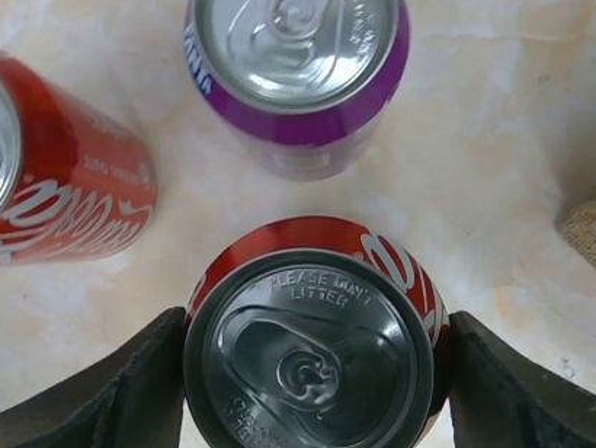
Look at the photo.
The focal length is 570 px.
In terms of distance to the camera, between the spot at [242, 184] and the spot at [128, 392] the larger belongs to the spot at [242, 184].
The distance between the lens and the spot at [74, 40] is 27.1 cm.
The spot at [417, 332] sits 11.6 cm from the camera.
Measured point to point, the spot at [460, 285] and the spot at [74, 40] are 21.2 cm apart.
The spot at [170, 397] has a depth from the camera of 12.1 cm.
The distance between the lens and the spot at [460, 285] is 25.9 cm.
By my estimate, the spot at [128, 424] is 9.4 cm from the camera.
distance from the spot at [128, 424] to the spot at [128, 392] is roughly 0.5 cm
